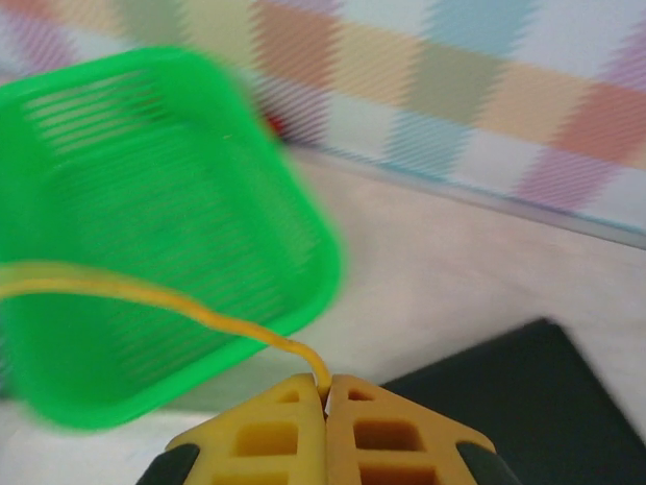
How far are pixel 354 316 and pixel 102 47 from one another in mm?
464

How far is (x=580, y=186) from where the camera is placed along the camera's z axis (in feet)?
1.653

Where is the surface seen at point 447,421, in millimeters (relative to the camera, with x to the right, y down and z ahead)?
(21, 31, 70)

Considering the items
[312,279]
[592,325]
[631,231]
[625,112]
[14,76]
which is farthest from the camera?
[14,76]

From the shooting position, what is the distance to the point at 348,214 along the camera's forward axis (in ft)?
1.621

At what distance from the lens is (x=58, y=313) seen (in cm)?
35.3

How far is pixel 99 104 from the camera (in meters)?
0.471

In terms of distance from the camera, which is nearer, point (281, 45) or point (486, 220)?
point (281, 45)

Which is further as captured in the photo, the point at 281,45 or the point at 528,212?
the point at 528,212

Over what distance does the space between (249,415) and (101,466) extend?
0.352m

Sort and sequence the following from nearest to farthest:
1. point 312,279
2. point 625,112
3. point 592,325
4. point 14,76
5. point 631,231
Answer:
point 312,279 < point 625,112 < point 592,325 < point 631,231 < point 14,76

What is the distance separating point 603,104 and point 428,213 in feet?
0.680

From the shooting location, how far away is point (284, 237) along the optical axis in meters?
0.426

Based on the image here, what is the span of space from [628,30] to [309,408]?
0.444m

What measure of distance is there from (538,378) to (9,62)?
774 millimetres

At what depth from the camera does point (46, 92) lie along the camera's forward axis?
16.97 inches

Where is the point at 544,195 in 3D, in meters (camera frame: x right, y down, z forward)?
(0.287, -0.061, 0.530)

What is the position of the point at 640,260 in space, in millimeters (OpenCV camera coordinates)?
(387, 22, 498)

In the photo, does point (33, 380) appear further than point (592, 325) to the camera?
No

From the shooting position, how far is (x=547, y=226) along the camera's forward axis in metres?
0.511

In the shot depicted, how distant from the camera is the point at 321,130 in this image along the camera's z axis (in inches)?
21.32

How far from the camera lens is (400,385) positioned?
334 mm

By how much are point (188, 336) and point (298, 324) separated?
5.54 inches
